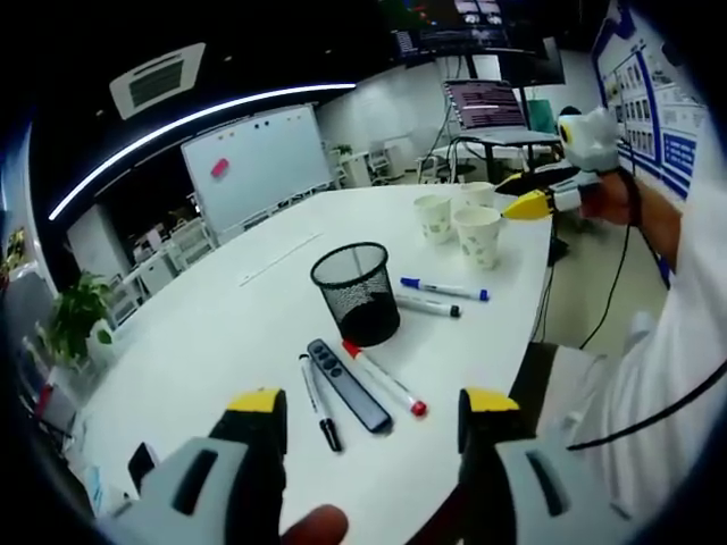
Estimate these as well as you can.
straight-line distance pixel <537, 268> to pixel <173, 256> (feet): 12.1
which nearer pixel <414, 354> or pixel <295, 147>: pixel <414, 354>
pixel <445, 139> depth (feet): 11.6
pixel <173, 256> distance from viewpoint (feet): 8.0
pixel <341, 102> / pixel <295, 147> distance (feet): 17.5
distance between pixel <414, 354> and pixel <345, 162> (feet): 14.4
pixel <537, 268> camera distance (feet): 1.0
